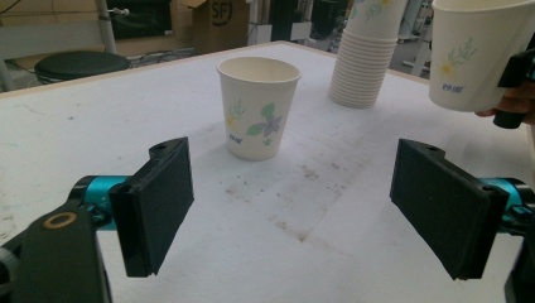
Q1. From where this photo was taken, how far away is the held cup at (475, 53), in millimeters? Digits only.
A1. 201

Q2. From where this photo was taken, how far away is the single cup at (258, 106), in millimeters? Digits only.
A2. 224

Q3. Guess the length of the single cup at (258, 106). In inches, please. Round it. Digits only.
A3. 4

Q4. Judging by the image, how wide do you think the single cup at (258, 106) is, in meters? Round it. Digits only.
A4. 0.06

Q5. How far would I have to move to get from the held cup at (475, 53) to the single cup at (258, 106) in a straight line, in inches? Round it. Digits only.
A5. 7

